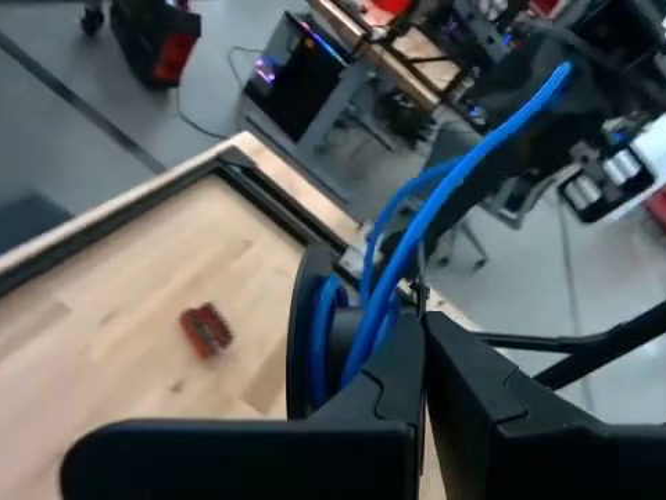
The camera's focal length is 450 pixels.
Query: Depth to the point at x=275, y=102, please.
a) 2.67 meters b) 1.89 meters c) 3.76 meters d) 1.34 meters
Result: a) 2.67 meters
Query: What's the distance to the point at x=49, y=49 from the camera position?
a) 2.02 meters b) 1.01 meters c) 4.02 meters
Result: a) 2.02 meters
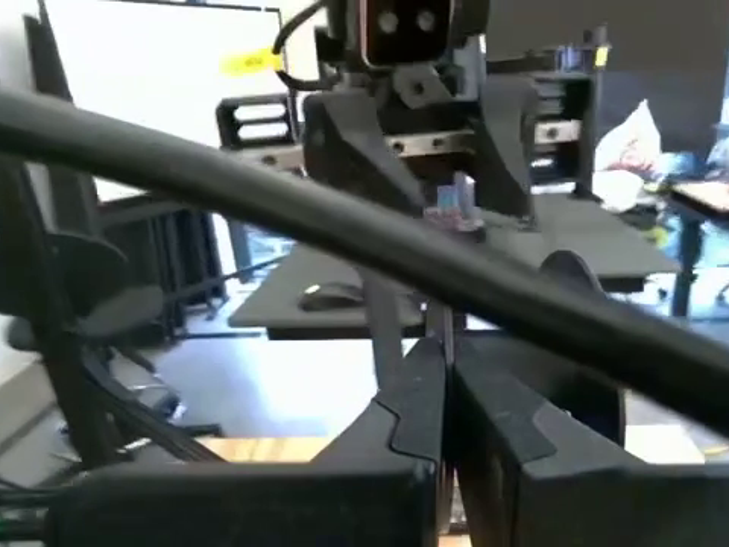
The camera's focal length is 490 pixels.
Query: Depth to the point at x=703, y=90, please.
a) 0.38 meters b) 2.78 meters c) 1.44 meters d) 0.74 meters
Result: b) 2.78 meters
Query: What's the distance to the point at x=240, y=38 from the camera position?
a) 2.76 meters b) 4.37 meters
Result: a) 2.76 meters
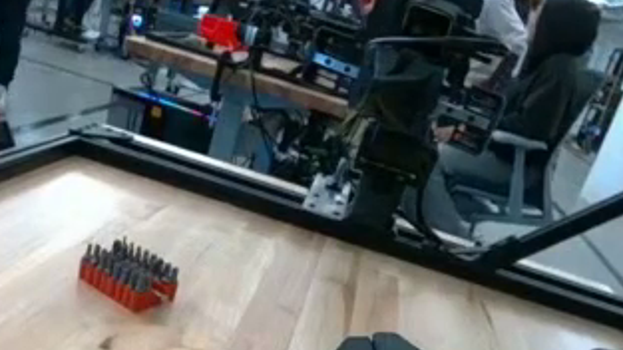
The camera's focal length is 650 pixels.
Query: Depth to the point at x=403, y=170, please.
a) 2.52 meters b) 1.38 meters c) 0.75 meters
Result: c) 0.75 meters
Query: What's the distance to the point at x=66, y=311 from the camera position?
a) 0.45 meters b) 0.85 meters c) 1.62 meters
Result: a) 0.45 meters
